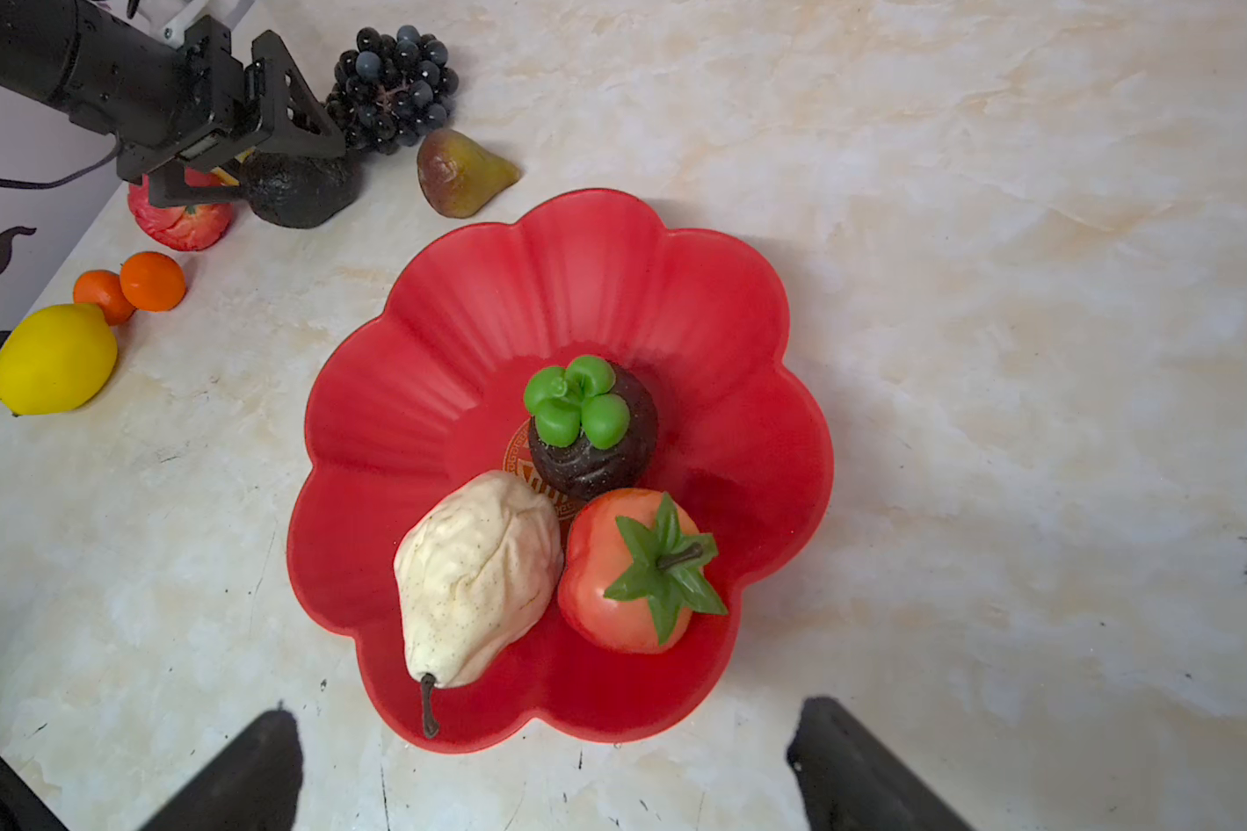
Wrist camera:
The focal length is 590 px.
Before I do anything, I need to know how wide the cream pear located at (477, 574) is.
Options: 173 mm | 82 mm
82 mm
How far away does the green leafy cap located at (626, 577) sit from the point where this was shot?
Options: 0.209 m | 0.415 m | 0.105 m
0.209 m
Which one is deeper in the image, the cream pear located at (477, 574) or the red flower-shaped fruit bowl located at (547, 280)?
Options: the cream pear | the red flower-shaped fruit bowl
the red flower-shaped fruit bowl
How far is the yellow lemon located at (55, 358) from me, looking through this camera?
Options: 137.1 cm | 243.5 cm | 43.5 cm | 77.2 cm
43.5 cm
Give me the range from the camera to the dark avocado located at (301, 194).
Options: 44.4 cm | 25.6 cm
44.4 cm
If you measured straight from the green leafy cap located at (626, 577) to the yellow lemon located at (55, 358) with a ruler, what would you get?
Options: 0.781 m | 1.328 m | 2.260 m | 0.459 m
0.459 m
